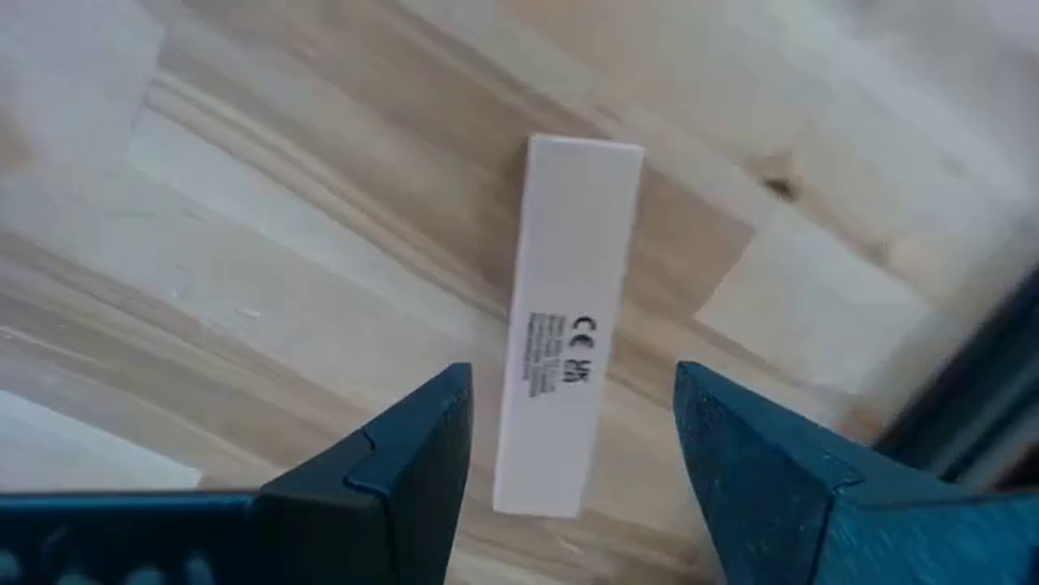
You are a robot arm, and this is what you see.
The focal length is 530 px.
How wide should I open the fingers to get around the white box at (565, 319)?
Around 3.0 cm across.
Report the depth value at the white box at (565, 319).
Its depth is about 15.6 cm.
